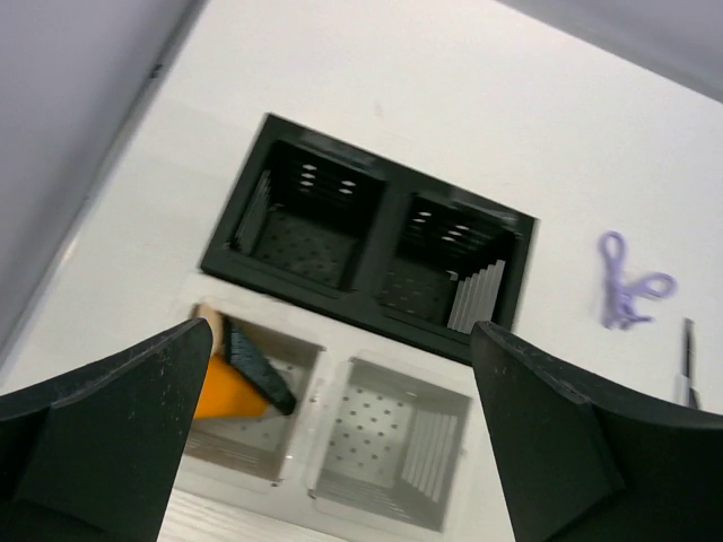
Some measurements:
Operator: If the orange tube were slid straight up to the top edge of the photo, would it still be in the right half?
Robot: No
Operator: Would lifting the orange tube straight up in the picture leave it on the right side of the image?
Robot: No
